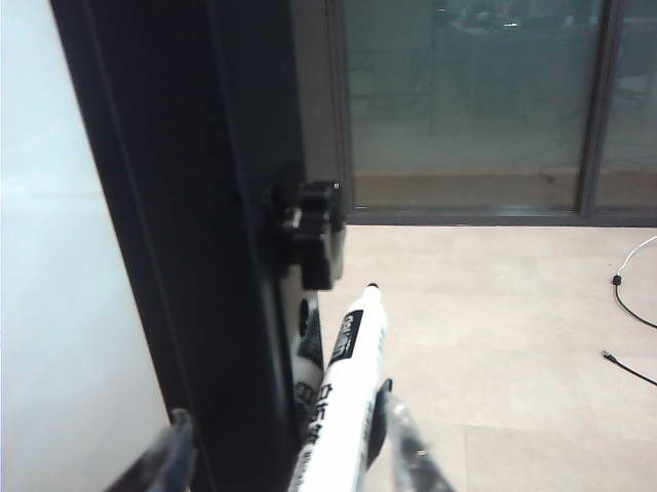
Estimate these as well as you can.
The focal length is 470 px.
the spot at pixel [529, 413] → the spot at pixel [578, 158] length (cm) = 135
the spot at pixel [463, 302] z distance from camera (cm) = 168
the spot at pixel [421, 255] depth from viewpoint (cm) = 203
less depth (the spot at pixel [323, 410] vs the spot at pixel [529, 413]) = spot at pixel [323, 410]
